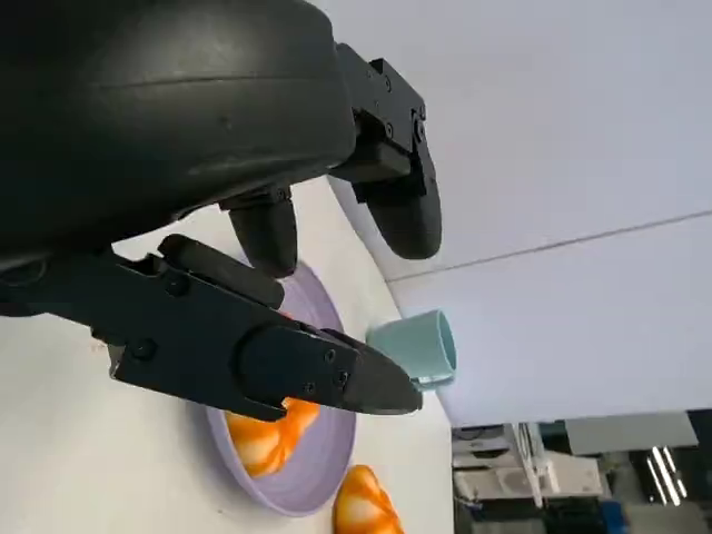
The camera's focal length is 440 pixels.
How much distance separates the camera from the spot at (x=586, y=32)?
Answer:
~0.415 metres
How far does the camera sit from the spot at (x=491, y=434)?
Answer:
~1.517 metres
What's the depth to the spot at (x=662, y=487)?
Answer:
~2.589 metres
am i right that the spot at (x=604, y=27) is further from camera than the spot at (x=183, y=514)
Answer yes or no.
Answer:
Yes
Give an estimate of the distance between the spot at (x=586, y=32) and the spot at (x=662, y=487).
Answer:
~3.099 metres
